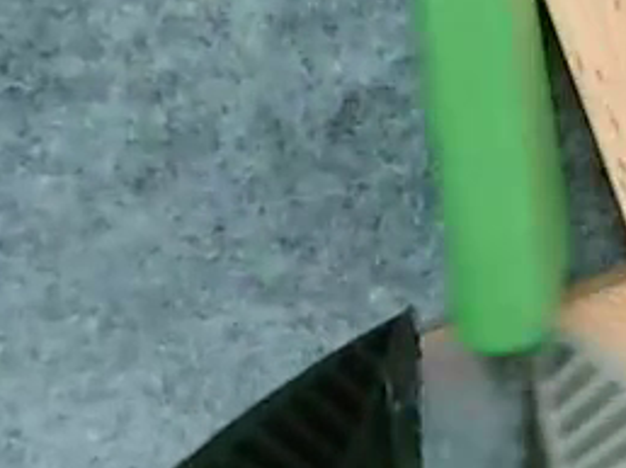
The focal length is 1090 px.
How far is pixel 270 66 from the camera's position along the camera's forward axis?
0.14 meters

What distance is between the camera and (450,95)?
0.381 feet

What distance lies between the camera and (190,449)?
0.493 feet

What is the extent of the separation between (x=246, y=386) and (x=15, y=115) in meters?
0.04

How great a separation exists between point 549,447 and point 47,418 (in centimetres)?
7.5

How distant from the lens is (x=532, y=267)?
11.7cm

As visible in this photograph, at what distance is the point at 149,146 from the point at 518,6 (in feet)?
0.17

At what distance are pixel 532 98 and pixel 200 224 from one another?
47 millimetres

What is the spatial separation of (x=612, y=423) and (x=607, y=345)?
22mm

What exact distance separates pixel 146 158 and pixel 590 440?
0.219ft

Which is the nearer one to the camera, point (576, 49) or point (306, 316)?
point (576, 49)

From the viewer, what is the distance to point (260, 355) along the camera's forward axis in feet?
0.47

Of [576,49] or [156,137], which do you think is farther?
[156,137]

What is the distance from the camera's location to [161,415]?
5.90 inches

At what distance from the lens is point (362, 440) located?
0.11 meters

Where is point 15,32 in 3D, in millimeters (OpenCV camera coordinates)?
(-36, -25, 140)

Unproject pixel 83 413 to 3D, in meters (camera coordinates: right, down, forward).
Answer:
(-0.030, 0.023, 0.152)

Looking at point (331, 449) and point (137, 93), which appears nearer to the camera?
point (331, 449)

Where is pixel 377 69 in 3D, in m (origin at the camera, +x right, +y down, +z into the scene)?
(0.008, -0.020, 0.132)

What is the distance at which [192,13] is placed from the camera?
13.5 cm

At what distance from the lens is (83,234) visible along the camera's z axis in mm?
145
